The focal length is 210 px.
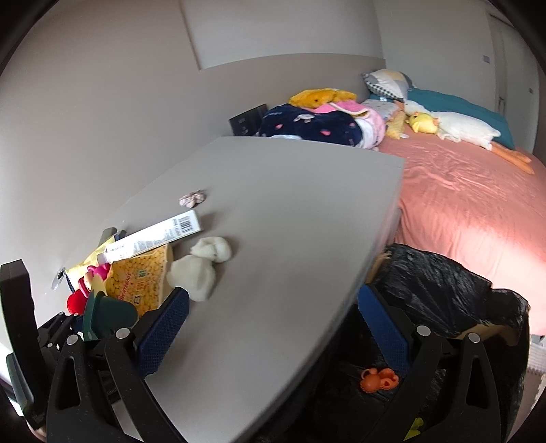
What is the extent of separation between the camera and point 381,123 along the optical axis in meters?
0.769

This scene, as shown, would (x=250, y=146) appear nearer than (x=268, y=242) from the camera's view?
No

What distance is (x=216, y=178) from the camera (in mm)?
358

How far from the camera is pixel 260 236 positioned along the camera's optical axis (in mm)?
230

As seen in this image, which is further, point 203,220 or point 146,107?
point 146,107

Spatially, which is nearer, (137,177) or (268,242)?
(268,242)

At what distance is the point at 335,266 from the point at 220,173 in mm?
274

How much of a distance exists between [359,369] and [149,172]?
63.1 centimetres

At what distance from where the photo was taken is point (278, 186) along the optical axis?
0.292 metres

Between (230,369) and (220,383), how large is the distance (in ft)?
0.049

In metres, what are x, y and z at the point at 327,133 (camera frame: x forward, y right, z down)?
(0.463, 0.131, -0.236)

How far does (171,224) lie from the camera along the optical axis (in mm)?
231

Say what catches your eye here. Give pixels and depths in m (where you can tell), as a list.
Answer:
- orange toy (378,378)
- pink bed (478,204)
- black bag (443,289): 0.235 m

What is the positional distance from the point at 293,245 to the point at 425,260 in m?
0.208

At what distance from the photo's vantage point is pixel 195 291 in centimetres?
17.6

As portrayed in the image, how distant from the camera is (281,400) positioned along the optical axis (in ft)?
0.397

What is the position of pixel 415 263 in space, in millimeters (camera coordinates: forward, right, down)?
(259, 211, 51)

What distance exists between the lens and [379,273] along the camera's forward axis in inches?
10.99
